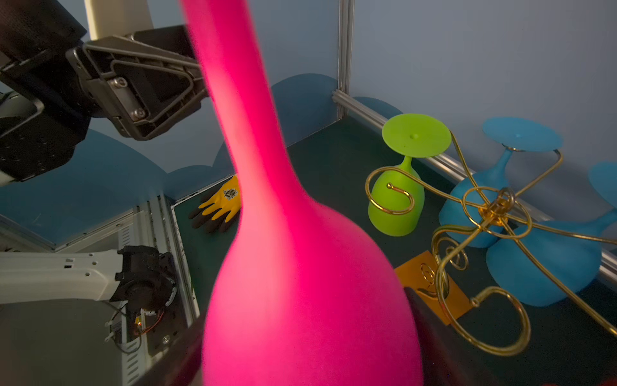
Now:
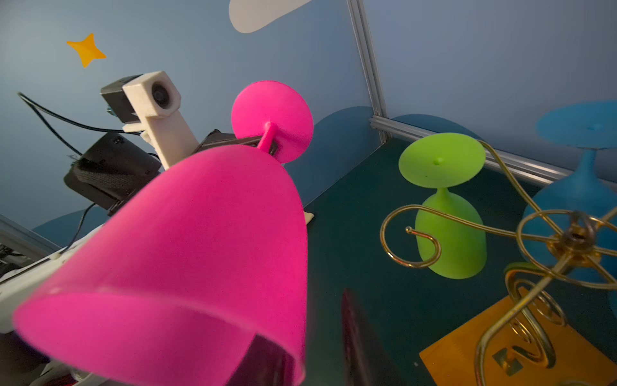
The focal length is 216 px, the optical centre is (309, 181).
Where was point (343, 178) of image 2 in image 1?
[299, 144]
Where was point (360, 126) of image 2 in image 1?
[323, 96]
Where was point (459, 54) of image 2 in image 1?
[425, 53]
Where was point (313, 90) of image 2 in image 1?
[286, 43]
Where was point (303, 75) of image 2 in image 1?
[279, 21]
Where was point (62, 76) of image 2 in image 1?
out of view
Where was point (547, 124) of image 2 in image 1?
[489, 126]
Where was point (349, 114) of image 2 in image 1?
[316, 80]
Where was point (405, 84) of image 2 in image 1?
[373, 66]
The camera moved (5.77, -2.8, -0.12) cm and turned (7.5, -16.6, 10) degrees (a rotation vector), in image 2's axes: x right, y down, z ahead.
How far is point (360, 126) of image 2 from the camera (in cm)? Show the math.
Same point in image 1: (323, 96)
Lens distortion: small, but non-square pixels can throw off triangulation
Estimated depth ~ 86.5 cm
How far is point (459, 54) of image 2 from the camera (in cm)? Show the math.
Same point in image 1: (425, 53)
Lens distortion: small, but non-square pixels can throw off triangulation
Estimated depth ~ 50.1 cm
